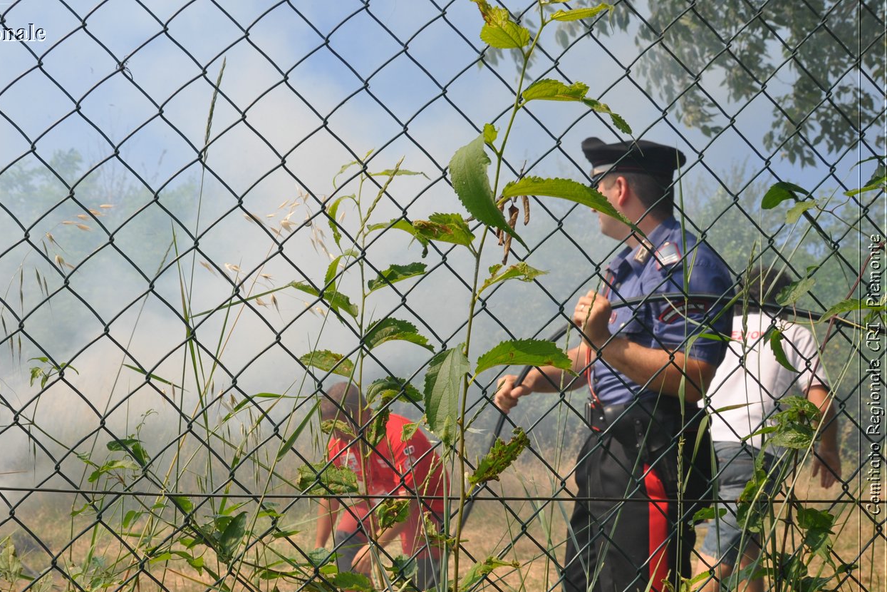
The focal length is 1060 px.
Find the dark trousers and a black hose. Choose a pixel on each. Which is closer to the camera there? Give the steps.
Dark trousers: at (633, 521), depth ≈ 361.7 cm
Black hose: at (645, 299), depth ≈ 262.1 cm
Depths: 262.1 < 361.7
Closer: black hose
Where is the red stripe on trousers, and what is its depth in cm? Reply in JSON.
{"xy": [657, 555], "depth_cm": 301.4}
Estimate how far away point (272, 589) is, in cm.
246.9
